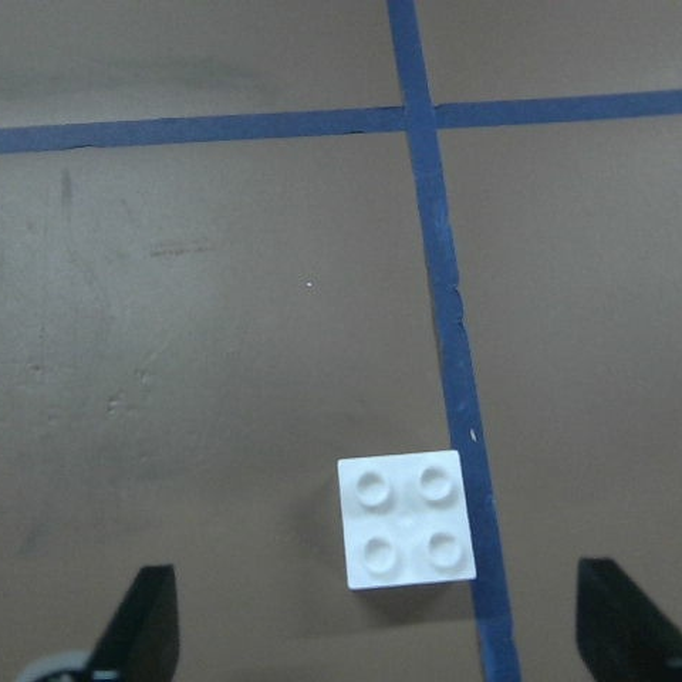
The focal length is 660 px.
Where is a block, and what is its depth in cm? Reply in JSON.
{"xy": [401, 500], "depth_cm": 16.8}
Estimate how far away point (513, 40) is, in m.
0.238
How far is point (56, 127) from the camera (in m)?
0.225
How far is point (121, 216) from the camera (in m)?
0.215
